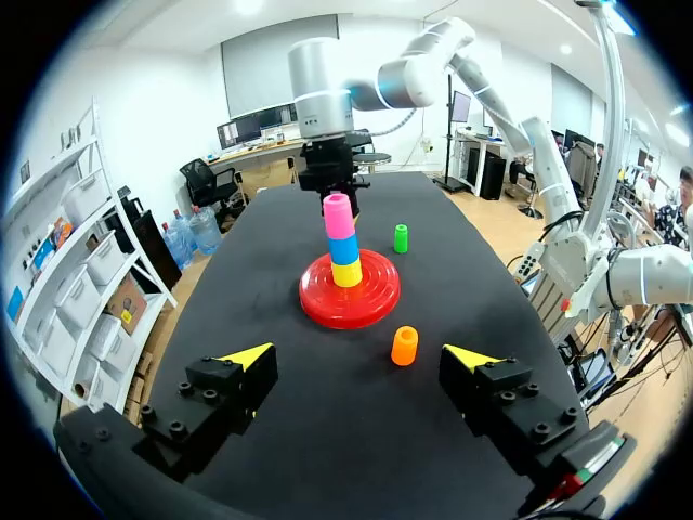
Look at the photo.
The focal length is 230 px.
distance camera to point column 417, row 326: 32.5 cm.
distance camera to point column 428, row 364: 27.4 cm.
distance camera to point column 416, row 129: 294.2 cm.
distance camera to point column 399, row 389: 25.2 cm.
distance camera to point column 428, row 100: 30.4 cm.
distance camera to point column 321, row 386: 26.4 cm.
